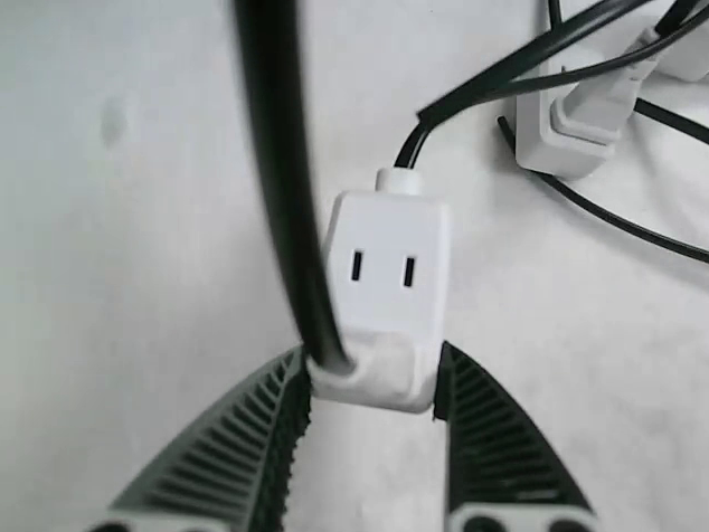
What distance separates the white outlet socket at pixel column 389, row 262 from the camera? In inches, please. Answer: 4.8 in.
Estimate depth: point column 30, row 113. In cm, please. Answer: 20.7 cm.
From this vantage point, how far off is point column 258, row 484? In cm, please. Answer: 8.5 cm.
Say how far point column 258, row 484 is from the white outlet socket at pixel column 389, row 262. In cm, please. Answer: 5.9 cm.
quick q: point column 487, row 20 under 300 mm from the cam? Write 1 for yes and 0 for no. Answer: 1
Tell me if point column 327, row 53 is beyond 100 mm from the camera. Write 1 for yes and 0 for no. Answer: 1
